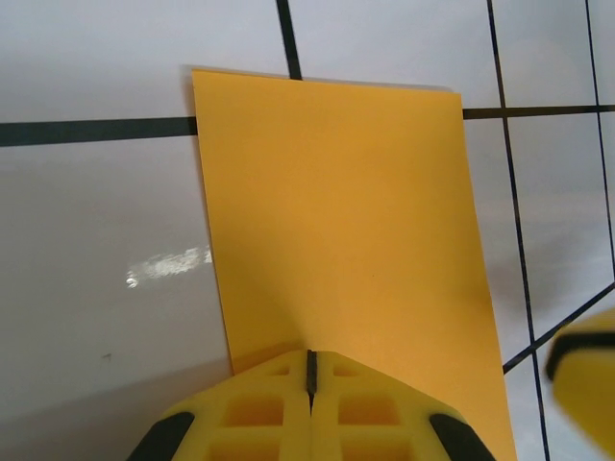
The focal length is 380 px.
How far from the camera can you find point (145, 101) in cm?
7.7

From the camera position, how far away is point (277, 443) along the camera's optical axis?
0.06m

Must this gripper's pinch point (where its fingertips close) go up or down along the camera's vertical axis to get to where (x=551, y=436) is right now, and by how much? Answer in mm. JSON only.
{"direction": "down", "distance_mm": 58}

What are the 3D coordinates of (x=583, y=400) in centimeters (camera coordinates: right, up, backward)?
(6.5, -3.9, -8.8)

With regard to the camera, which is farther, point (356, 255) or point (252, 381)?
point (356, 255)

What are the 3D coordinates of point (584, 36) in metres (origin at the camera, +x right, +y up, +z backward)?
(0.148, 0.104, -0.200)

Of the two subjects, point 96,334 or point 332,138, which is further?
point 332,138

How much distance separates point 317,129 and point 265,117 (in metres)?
0.01

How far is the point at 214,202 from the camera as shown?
85 mm

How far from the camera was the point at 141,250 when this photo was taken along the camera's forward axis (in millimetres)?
76

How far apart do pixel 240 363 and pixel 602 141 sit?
23.3 cm

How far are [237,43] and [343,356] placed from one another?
7.7 cm

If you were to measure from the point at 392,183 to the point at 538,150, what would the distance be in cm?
9.7

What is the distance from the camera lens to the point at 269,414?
0.07m

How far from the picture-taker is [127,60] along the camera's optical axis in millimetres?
75

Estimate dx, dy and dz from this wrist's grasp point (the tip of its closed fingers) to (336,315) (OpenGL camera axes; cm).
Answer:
(0.7, 1.2, -0.9)

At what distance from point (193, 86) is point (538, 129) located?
15.6cm

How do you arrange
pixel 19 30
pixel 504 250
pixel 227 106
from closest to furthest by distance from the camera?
pixel 19 30, pixel 227 106, pixel 504 250

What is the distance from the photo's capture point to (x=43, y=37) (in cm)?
6.8

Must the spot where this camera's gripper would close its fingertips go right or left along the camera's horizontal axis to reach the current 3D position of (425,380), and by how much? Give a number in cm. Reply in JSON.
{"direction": "right", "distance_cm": 3.7}

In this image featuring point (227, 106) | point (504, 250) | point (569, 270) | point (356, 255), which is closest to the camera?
point (227, 106)

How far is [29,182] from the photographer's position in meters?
0.07

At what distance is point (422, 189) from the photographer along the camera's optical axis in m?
0.12

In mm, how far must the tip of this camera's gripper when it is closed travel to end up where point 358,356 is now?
19

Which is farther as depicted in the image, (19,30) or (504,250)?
(504,250)

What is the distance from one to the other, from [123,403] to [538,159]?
181 mm

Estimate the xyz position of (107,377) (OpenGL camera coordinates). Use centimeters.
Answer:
(-3.8, -2.8, -7.2)
